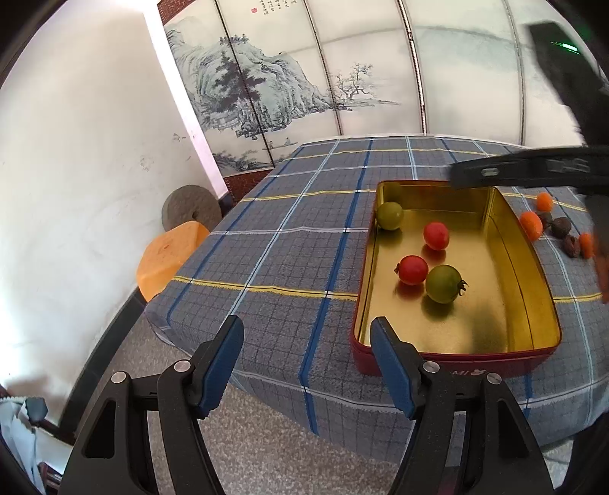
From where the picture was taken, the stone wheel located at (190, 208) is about 1461 mm away.
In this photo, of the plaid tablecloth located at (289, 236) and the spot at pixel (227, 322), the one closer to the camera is the spot at pixel (227, 322).
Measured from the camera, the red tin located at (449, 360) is 118 mm away.
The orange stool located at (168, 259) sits 708 mm from the camera.
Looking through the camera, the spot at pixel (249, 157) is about 1481 mm away.
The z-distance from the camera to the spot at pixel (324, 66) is 903 mm.
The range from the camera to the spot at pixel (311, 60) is 899 mm.
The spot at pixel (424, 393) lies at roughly 61 mm from the camera.
